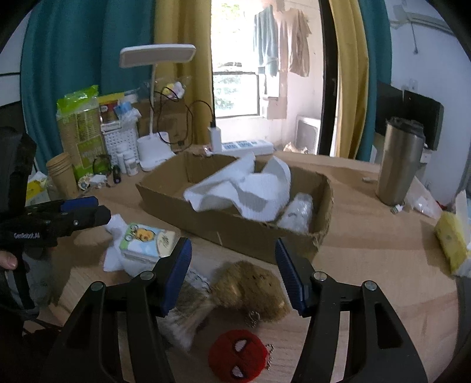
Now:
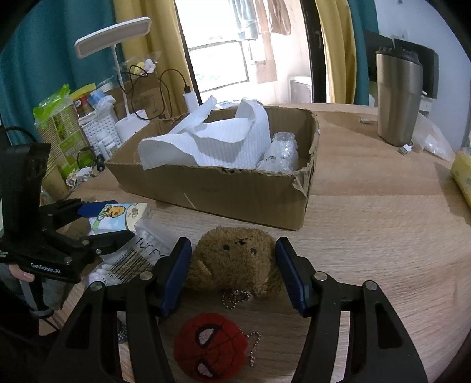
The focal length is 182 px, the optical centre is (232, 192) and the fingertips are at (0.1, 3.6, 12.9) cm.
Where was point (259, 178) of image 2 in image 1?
[288, 235]
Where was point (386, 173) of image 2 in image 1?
[378, 230]
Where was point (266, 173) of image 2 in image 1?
[296, 232]
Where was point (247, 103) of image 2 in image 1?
[278, 163]
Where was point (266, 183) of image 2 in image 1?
[292, 238]
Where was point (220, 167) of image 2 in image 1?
[261, 221]
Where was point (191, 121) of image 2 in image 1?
[233, 172]
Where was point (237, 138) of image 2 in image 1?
[271, 195]
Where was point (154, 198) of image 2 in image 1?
[180, 227]
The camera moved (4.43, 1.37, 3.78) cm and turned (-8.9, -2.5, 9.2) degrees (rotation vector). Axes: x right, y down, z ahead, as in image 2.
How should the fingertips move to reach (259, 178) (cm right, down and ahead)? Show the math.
Same point in image 1: (288, 235)
Lens distortion: too large to triangulate
Depth by eye ≈ 11.8 cm
Right of the camera = (x - centre x) · depth / focal length = (259 - 232) · 11.8 / 182 = 1.8 cm
Down from the camera = (y - centre y) · depth / focal length = (178 - 192) · 11.8 / 182 = -0.9 cm
Offset = (right, down, depth) - fingertips = (1.8, -0.9, 11.8) - (0.1, 3.6, 12.9) = (1.7, -4.5, -1.1) cm
Between the fingers? no
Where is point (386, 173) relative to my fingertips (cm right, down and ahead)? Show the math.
Same point in image 1: (378, 230)
Lens distortion: too large to triangulate
Depth by eye ≈ 17.3 cm
Right of the camera ≈ 20.2 cm
Down from the camera ≈ -2.5 cm
Offset = (right, down, depth) - fingertips = (20.2, -2.5, 17.3) - (0.1, 3.6, 12.9) = (20.1, -6.1, 4.4) cm
Between the fingers? no
